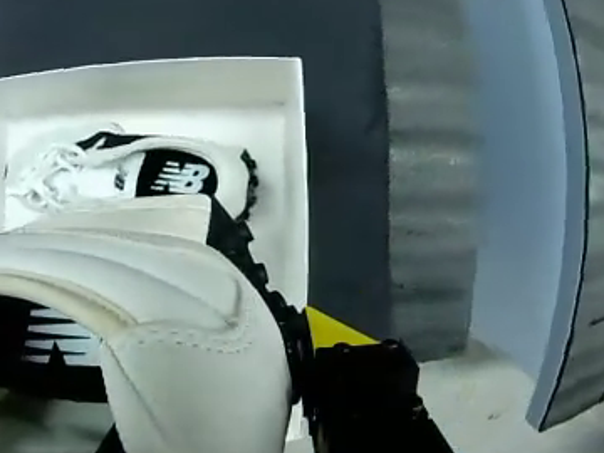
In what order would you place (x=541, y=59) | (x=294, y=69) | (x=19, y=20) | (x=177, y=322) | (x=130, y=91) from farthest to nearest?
(x=541, y=59), (x=19, y=20), (x=130, y=91), (x=294, y=69), (x=177, y=322)

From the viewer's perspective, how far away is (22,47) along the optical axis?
0.326 meters

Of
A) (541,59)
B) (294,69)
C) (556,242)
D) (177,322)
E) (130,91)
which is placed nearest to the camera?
(177,322)

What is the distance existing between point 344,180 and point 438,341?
245mm

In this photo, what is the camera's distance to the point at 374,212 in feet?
1.297

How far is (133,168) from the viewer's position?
0.911ft

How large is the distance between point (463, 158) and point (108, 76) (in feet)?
1.303

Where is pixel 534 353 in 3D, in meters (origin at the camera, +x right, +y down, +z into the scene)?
(0.451, 0.262, 0.552)

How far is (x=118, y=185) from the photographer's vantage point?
0.275m

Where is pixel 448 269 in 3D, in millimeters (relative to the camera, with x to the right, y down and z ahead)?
(182, 57, 414)

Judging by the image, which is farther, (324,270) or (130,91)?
(324,270)

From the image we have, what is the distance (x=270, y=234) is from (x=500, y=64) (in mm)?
388

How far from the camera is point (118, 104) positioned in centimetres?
32.9

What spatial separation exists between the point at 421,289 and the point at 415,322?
44 mm

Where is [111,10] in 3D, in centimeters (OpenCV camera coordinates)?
(-23.9, -26.5, 33.7)

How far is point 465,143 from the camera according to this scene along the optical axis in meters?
0.400

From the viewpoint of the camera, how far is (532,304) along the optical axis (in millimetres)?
545

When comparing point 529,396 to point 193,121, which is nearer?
point 193,121

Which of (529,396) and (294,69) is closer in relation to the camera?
(294,69)

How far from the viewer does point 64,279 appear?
0.064 metres

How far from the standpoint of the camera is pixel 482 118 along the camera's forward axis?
0.400 meters

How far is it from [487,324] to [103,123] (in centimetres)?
65.1

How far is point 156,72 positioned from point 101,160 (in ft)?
0.311
